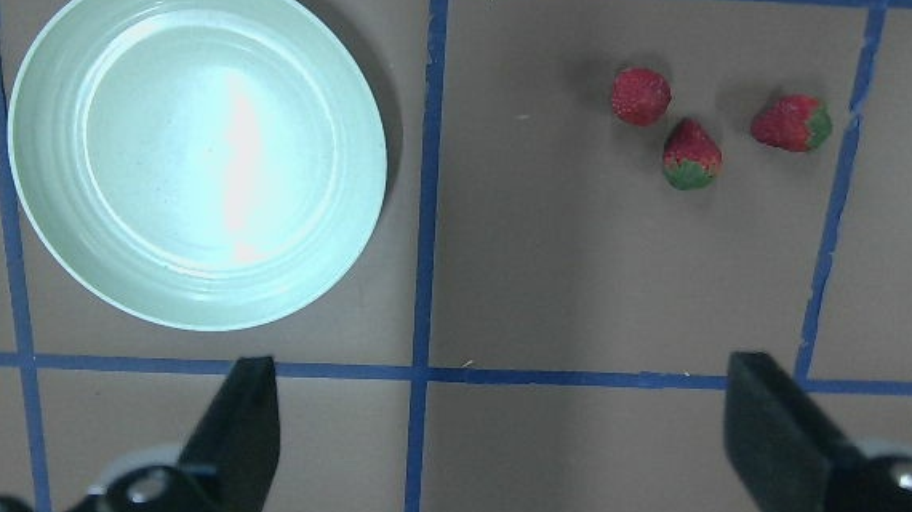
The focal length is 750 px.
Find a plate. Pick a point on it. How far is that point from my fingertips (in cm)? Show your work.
Where the fingertips would meet: at (500, 369), depth ≈ 15.9 cm
Plate: at (197, 133), depth ≈ 40.5 cm
Forward = object depth − fingertip depth = 40.5 − 15.9 = 24.6 cm
Right of the fingertips ≈ -14.6 cm
Down from the fingertips ≈ -6.8 cm
Distance = √(forward² + right² + down²) = √(24.6² + (-14.6)² + (-6.8)²) = 29.4 cm
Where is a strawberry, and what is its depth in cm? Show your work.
Location: (794, 125)
Edges: (791, 95), (791, 151)
Size in pixels = 151 − 95 = 56 px
Physical size ≈ 3.0 cm
Depth = focal length × physical size / size in pixels = 750 × 3.0 / 56 = 40.2 cm
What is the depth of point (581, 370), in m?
0.461
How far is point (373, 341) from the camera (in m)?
0.451
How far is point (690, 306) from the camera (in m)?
0.451
